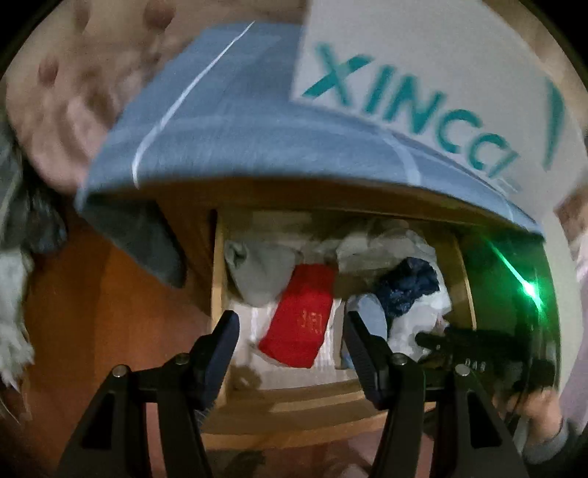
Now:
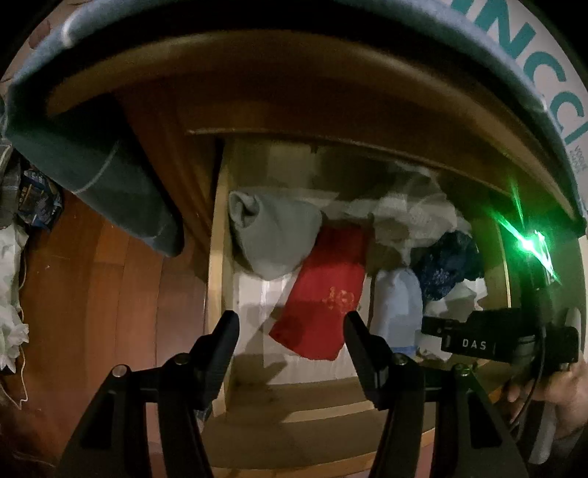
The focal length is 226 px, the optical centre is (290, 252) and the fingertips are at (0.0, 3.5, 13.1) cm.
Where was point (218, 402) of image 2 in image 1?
[219, 396]
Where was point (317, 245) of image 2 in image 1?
[293, 278]
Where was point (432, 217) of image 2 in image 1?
[389, 248]
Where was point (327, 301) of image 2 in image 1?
[300, 321]
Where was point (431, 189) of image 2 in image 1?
[389, 225]
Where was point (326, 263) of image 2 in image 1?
[301, 292]
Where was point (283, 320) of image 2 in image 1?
[269, 337]
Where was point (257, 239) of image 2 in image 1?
[247, 275]
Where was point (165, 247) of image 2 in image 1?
[174, 280]
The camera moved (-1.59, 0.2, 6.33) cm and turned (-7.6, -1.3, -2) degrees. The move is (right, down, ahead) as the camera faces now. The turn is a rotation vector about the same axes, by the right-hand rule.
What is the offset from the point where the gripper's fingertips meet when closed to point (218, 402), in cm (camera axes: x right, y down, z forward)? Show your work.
In image 1: (219, 396)
Lens distortion: large, but it has little effect on this depth
Corrected for the turn = (219, 396) rotated by (7.6, 1.3, 2) degrees = (225, 354)
Disparity in y = 354 − 402 = -48 px
Pixels from centre = 354 − 252 = 102 px
Depth = (focal length × move down − pixels from centre × move ahead) / disparity = (226 × 0.2 − 102 × 6.33) / (-48) = (45.2 − 645.66) / (-48) = -600.46 / (-48) = 12.5 cm
Right of the camera ≈ -5.0 cm
Down from the camera ≈ 10.3 cm
From the fingertips = (right, down, depth) − fingertips = (-5.0, 10.3, 12.5) − (0.0, 3.5, 13.1) = (-5.0, 6.8, -0.6) cm
Between the fingers? no
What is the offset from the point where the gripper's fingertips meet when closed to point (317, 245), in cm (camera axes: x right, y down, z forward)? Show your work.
In image 1: (293, 278)
Lens distortion: small
Corrected for the turn = (293, 278) rotated by (7.6, 1.3, 2) degrees = (298, 248)
Disparity in x = 298 − 317 = -19 px
Pixels from centre = 298 − 290 = 8 px
Depth = (focal length × move right − pixels from centre × move ahead) / disparity = (226 × (-1.59) − 8 × 6.33) / (-19) = (-359.34 − 50.64) / (-19) = -409.98 / (-19) = 21.6 cm
Right of the camera = (x − centre x) × depth / focal length = (317 − 290) × 21.6 / 226 = 2.6 cm
Down from the camera = (y − centre y) × depth / focal length = (245 − 252) × 21.6 / 226 = -0.7 cm
From the fingertips = (right, down, depth) − fingertips = (2.6, -0.7, 21.6) − (0.0, 3.5, 13.1) = (2.6, -4.2, 8.5) cm
Between the fingers? no
